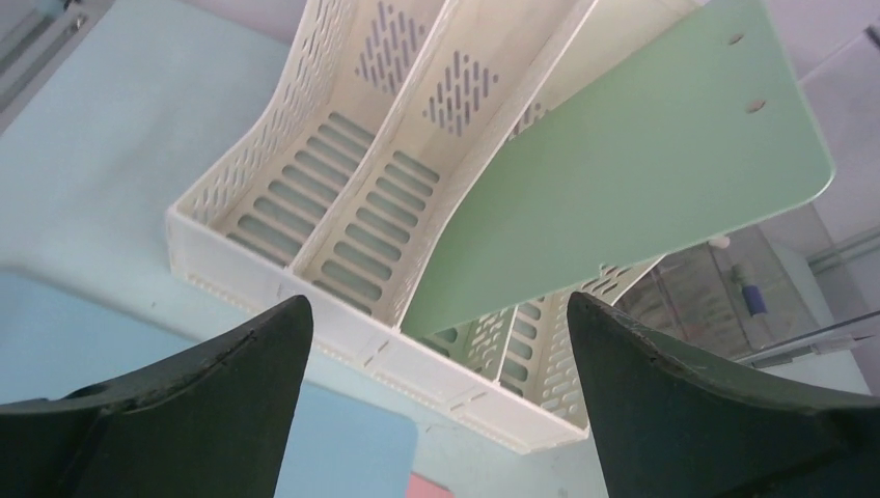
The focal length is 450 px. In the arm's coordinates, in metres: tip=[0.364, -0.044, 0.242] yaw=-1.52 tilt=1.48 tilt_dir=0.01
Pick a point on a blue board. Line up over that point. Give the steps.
Blue board: at (72, 344)
Where the gripper would land: (309, 435)
Offset right in the image ≈ -0.159 m
Offset up in the image ≈ 0.040 m
Image right, in the arm's axes = (cos(yaw), sin(yaw)) = (cos(-1.52), sin(-1.52)) = (0.051, -0.999)
Image up, in the arm's axes = (-sin(yaw), cos(yaw)) = (0.999, 0.051)
Move = offset right × image right + offset up × image up = -0.159 × (0.051, -0.999) + 0.040 × (0.999, 0.051) = (0.032, 0.161) m
New position = tip + move = (0.364, -0.044) + (0.032, 0.161) = (0.396, 0.117) m
Length of the move = √(0.032² + 0.161²) = 0.164 m
Lined up before moving (within 0.02 m)? 0.164 ≥ 0.02, so no
